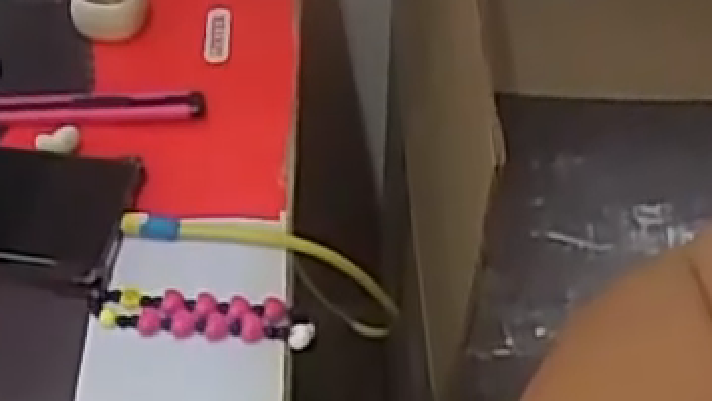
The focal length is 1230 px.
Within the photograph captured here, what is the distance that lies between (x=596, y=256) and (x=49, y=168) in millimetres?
365

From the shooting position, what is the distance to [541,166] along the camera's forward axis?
2.766 ft

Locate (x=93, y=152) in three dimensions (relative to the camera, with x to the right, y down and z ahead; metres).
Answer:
(-0.130, -0.024, 0.601)

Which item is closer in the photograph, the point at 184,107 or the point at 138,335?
the point at 138,335

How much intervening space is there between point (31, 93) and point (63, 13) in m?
0.070

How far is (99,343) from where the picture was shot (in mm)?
513

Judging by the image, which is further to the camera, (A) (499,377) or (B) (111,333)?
(A) (499,377)

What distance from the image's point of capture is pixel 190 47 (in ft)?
2.238

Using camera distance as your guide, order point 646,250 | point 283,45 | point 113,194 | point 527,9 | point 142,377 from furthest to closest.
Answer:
point 527,9 → point 646,250 → point 283,45 → point 113,194 → point 142,377

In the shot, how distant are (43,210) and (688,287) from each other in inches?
13.61

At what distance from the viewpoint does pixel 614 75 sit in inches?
37.26

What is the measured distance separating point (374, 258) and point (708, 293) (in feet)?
1.591

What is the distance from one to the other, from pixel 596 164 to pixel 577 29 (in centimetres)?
13.0

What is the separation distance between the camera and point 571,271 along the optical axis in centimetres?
78.4

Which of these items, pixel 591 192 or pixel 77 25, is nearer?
pixel 77 25

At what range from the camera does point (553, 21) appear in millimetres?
907

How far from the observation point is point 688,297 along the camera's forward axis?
0.389m

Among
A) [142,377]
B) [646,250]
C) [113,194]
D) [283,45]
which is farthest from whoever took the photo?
[646,250]

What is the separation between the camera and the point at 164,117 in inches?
24.03

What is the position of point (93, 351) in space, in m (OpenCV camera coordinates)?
(-0.110, 0.063, 0.510)

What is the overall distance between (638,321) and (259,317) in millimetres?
182

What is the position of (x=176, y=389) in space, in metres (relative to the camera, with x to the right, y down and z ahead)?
(-0.073, 0.077, 0.499)

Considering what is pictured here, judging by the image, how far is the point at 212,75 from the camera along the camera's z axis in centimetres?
66.4
